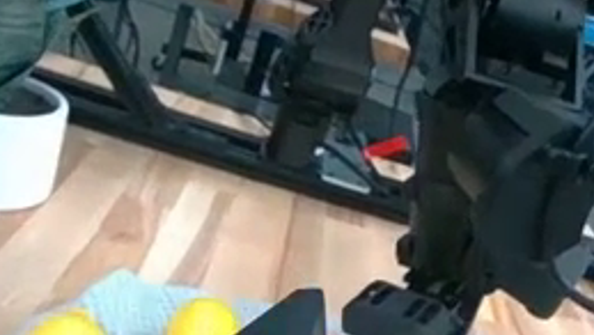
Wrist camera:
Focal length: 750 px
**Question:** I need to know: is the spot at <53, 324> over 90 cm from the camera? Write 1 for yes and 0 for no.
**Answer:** 0

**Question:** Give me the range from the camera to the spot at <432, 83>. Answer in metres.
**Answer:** The depth is 0.43 m.

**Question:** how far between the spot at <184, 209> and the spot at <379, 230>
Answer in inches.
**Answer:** Around 8 in, point to point.

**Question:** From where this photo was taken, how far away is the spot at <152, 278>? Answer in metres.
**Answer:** It's roughly 0.54 m from the lens.

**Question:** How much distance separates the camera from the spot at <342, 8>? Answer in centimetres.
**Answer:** 68 cm from the camera.

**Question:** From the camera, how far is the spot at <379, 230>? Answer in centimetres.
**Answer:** The depth is 74 cm.

